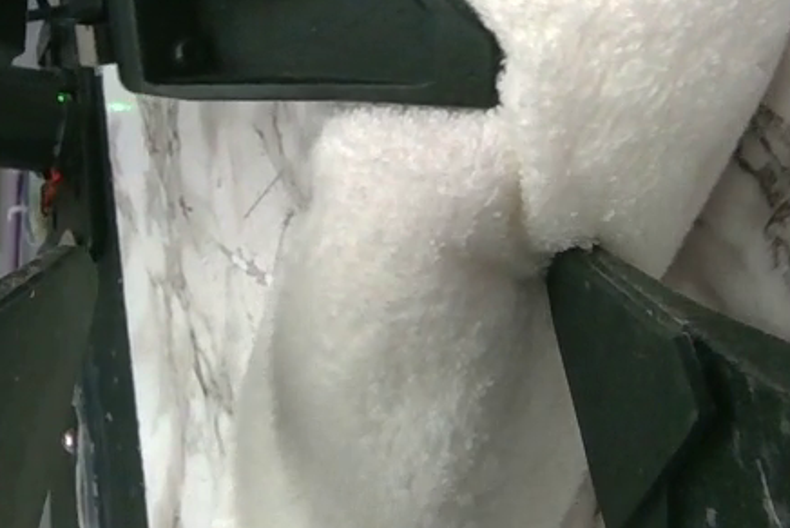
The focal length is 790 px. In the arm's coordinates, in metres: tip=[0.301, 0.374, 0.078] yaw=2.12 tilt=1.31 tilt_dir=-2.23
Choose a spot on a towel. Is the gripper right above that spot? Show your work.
Towel: pixel (408, 469)
Spot straight below the gripper: (336, 259)
Offset right in the picture ≈ -0.001 m
Offset up in the picture ≈ -0.039 m
Picture right, in the arm's axes = (cos(yaw), sin(yaw)) = (cos(2.12), sin(2.12)) = (-0.522, 0.853)
Picture up, in the arm's axes = (-sin(yaw), cos(yaw)) = (-0.853, -0.522)
Move = offset right × picture right + offset up × picture up = -0.001 × (-0.522, 0.853) + (-0.039) × (-0.853, -0.522) = (0.034, 0.020) m
Target = tip + move = (0.301, 0.374) + (0.034, 0.020) = (0.335, 0.394) m
Distance to move = √(0.034² + 0.020²) = 0.039 m
Lined up (within 0.02 m)? 0.039 ≥ 0.02, so no
